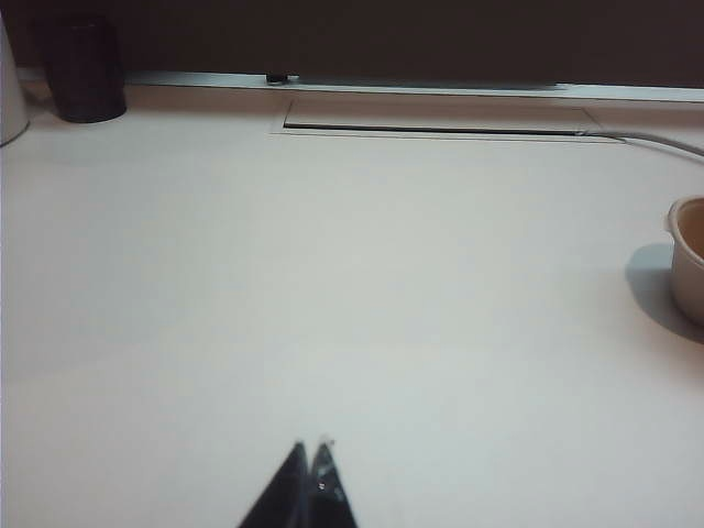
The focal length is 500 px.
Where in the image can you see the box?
(689, 257)

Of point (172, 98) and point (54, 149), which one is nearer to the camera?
point (54, 149)

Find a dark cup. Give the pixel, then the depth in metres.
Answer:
(85, 70), 0.522 metres

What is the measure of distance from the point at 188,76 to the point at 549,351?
1.887ft

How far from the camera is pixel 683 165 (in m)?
0.50

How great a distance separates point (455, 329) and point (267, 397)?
11.8 cm

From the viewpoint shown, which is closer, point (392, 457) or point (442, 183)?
point (392, 457)

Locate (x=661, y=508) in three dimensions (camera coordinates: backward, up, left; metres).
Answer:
(-0.215, -0.105, -0.129)

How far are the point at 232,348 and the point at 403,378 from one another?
0.321 feet

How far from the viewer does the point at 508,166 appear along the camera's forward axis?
0.49m

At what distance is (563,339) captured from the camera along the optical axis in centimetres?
29.8

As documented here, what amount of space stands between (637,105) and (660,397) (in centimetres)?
51.0

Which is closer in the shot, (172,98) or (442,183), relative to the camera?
(442,183)

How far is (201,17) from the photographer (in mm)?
604

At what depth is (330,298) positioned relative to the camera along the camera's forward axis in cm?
32.1

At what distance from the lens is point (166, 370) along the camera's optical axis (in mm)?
270

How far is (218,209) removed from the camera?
40.8 cm

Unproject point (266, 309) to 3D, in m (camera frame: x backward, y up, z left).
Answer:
(-0.312, -0.028, 0.059)

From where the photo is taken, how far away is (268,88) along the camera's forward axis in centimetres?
66.0
